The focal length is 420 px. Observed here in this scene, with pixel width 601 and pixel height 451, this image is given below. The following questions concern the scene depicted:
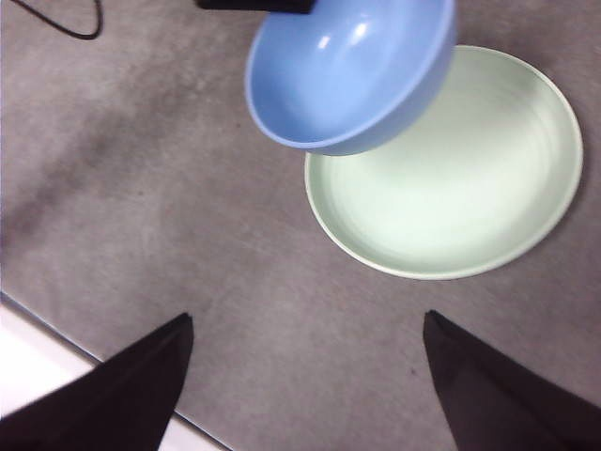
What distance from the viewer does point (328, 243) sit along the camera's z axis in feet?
1.153

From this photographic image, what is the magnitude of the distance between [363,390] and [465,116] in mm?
232

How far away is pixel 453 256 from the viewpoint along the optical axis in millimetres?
310

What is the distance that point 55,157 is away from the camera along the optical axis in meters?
0.496

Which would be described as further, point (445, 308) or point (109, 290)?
point (109, 290)

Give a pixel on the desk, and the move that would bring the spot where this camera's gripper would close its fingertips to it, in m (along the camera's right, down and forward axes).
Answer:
(141, 188), offset (-0.172, -0.067, 0.314)

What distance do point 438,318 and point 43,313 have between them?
16.86 inches

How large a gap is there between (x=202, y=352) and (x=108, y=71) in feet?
1.233

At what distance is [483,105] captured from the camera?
350mm

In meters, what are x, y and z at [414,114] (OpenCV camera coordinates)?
(0.061, -0.063, 0.242)

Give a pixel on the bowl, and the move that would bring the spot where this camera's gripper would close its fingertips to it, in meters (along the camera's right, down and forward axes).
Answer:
(343, 69), offset (0.024, -0.139, 0.178)

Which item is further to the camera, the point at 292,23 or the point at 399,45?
the point at 292,23

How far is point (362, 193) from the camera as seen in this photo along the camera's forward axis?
14.05 inches

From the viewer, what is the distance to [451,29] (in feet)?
0.734

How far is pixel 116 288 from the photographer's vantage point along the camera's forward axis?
0.402m

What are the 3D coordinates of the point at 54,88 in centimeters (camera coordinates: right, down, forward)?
(-32.5, -17.4, 54.6)

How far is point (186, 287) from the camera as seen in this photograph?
378mm

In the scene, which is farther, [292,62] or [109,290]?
[109,290]

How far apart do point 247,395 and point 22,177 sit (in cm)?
38.9
